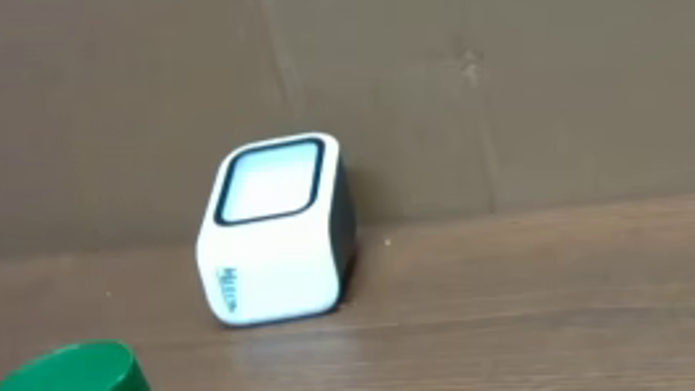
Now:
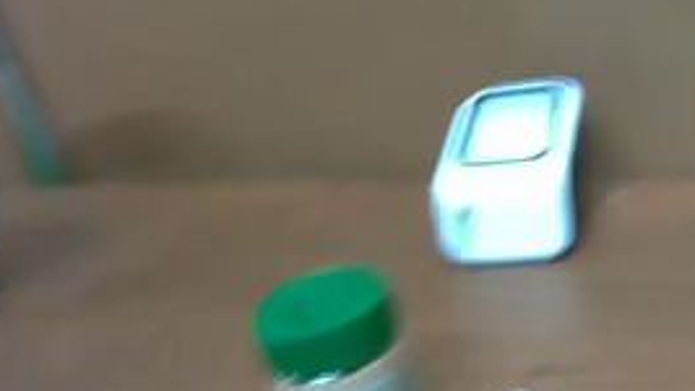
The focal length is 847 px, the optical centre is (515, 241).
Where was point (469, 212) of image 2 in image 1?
[234, 272]
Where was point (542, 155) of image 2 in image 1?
[306, 207]
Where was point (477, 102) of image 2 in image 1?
[234, 161]
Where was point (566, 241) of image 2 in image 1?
[336, 291]
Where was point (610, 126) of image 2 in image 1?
[378, 172]
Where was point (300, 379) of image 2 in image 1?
out of view
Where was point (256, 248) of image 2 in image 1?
[2, 333]
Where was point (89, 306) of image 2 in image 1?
out of view
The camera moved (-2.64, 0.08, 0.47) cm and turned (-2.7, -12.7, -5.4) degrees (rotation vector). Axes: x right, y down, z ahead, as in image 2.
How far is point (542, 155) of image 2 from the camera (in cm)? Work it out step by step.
Same point in image 1: (306, 207)
Lens distortion: small
Corrected for the turn = (306, 207) rotated by (2.7, 12.7, 5.4) degrees = (503, 158)
Parallax in x = 503 - 542 = -39 px
Pixels from centre = 503 - 515 = -12 px
Depth = (focal length · move right - pixels from centre · move ahead) / parallax = (847 · (-2.64) - (-12) · 0.47) / (-39) = (-2236.08 - (-5.64)) / (-39) = -2230.44 / (-39) = 57.2 cm
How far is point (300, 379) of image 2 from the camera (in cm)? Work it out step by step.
Same point in image 1: out of view, so can't triangulate
Estimated depth ≈ 37.3 cm
